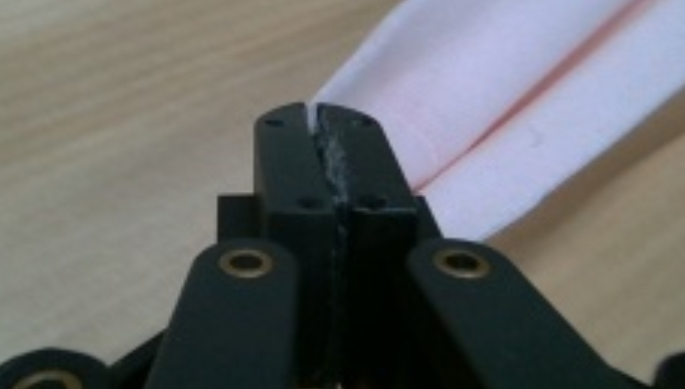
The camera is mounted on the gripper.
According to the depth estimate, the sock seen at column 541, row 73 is 16.4 centimeters from the camera.
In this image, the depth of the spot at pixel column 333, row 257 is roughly 8.3 centimeters.
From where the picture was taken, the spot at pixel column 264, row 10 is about 16.4 centimeters away.
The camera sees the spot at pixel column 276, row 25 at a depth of 16.3 centimeters.
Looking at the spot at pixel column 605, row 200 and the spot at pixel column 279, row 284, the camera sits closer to the spot at pixel column 279, row 284.
